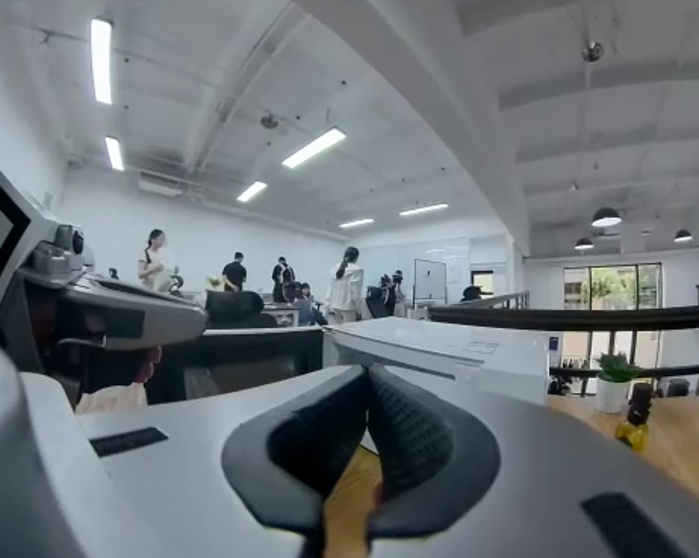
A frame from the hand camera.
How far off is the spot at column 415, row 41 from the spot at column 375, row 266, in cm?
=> Somewhere around 561.1 cm.
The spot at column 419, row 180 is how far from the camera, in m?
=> I'd say 4.986 m.
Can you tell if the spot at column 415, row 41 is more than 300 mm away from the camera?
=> Yes
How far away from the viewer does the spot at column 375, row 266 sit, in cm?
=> Maybe 630.9 cm.
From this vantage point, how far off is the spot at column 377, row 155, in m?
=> Around 4.102 m.
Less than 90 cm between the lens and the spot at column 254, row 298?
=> No
